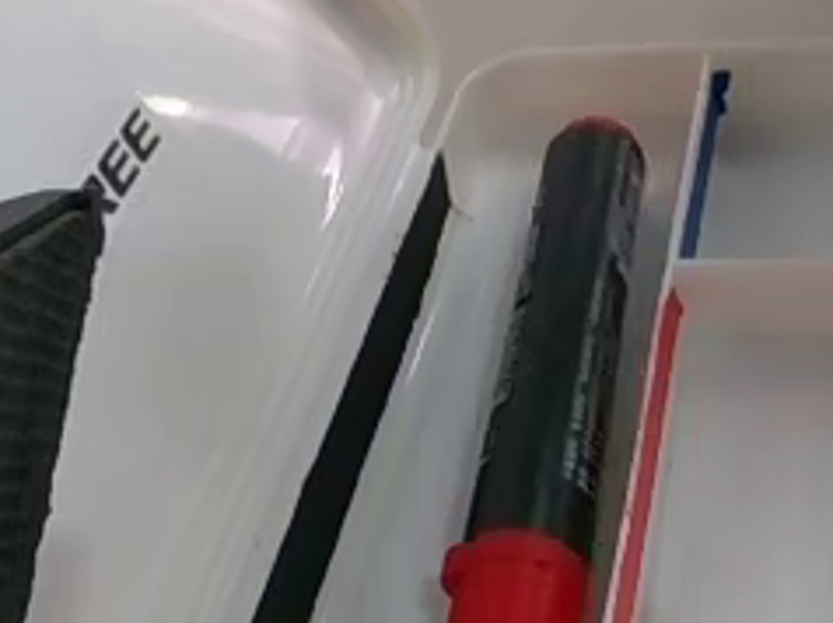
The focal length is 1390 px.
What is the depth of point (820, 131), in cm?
25.6
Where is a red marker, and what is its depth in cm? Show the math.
Position in the image: (519, 572)
Endpoints: (480, 460), (598, 475)
Span in the image = sqrt((598 - 480)^2 + (475 - 460)^2) = 119 px
Physical span: about 1.6 cm
Distance from the camera = focal length * physical span / span in the image = 1390 * 1.6 / 119 = 18.7 cm
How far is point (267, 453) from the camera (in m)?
0.19
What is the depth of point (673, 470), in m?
0.20
